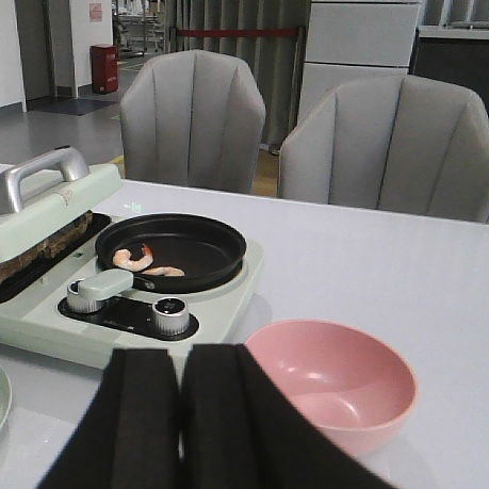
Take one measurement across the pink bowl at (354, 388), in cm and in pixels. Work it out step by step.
True span: about 12.7 cm
Opposite edges: (286, 321), (396, 431)
Span in the image = sqrt((396 - 286)^2 + (431 - 321)^2) = 156 px
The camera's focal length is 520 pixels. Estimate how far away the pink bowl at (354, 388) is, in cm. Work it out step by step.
Distance from the camera = focal length * true span / span in the image = 520 * 12.7 / 156 = 42.3 cm
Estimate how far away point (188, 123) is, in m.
1.821
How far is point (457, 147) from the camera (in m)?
1.154
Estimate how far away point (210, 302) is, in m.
0.491
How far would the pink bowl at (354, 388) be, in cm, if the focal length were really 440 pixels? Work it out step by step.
Distance from the camera = focal length * true span / span in the image = 440 * 12.7 / 156 = 35.8 cm
